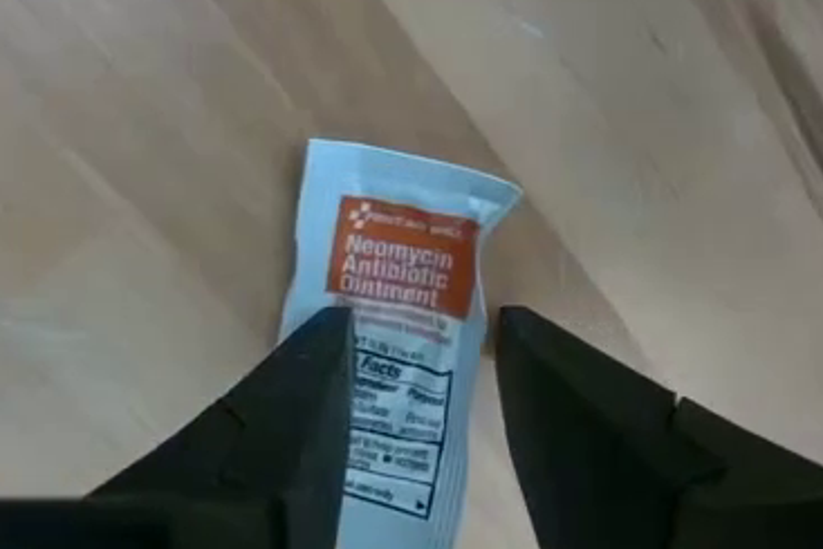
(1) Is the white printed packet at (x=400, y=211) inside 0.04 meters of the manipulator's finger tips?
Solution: yes
